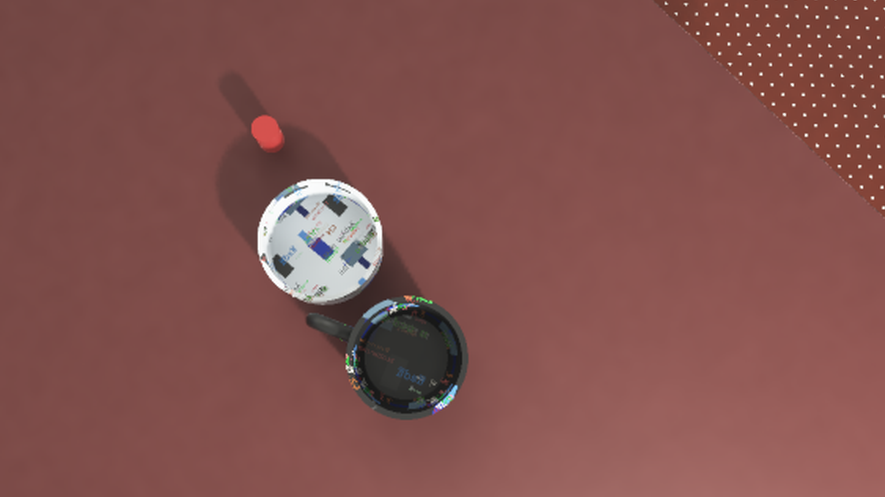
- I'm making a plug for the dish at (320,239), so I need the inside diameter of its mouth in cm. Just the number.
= 8
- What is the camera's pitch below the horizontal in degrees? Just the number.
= 80
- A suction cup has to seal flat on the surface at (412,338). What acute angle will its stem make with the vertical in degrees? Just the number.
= 0
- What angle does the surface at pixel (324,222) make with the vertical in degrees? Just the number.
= 90
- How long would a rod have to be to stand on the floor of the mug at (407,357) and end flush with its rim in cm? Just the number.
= 5
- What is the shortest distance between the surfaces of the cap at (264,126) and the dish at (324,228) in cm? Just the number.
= 4
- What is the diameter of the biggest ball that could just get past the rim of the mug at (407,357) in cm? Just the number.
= 7
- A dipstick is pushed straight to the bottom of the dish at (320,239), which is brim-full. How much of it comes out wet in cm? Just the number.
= 3
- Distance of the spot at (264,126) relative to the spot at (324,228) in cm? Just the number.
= 8
